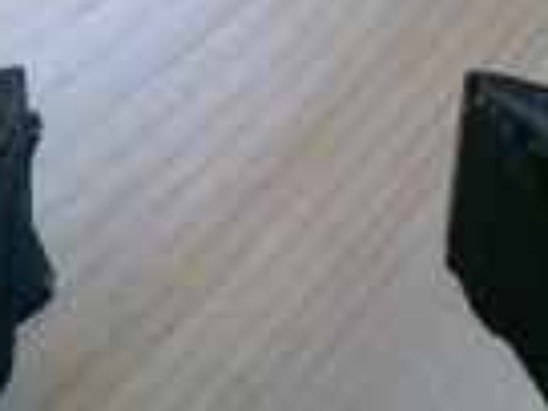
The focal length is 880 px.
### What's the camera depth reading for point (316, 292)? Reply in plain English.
Approximately 16.9 centimetres.

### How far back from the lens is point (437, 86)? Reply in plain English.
That's 19.2 centimetres.

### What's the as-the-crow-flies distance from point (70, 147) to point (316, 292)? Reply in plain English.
roughly 5.3 centimetres

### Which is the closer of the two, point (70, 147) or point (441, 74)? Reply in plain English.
Should be point (70, 147).

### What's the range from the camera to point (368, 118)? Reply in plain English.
Its depth is about 18.3 centimetres.

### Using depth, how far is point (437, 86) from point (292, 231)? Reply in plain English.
That's roughly 4.9 centimetres.

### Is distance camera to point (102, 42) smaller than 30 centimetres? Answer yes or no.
Yes

